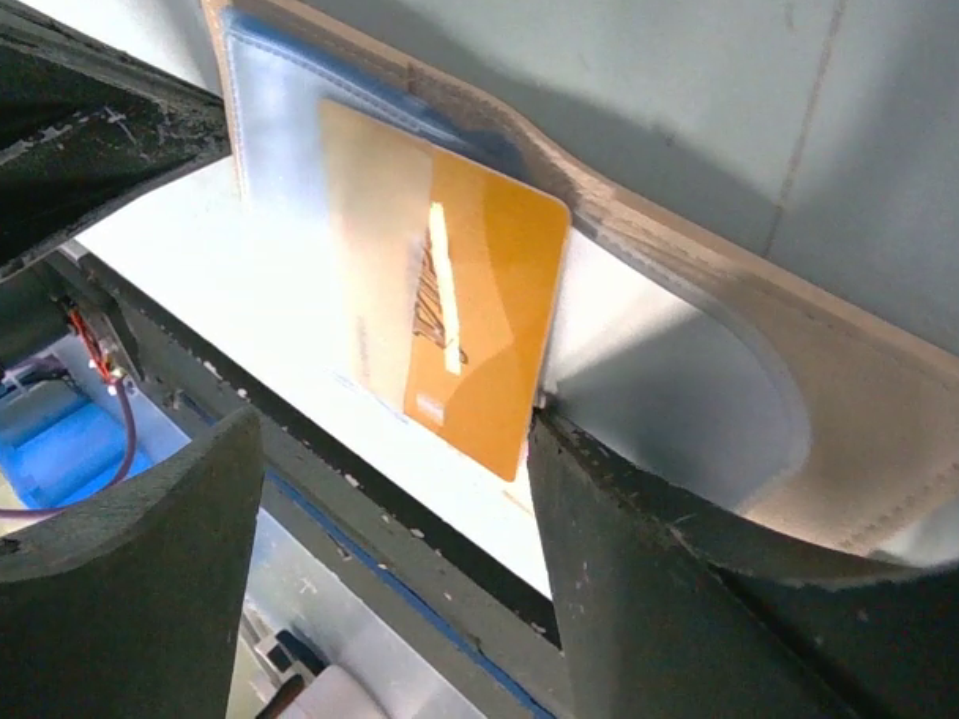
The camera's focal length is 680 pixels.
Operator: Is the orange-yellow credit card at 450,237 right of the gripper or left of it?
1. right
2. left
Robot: 1.
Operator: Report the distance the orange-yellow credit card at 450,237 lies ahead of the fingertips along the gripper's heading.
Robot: 20 millimetres.
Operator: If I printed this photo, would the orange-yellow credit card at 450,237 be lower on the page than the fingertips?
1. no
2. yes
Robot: 1.
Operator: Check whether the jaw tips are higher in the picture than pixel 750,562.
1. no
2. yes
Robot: 2.
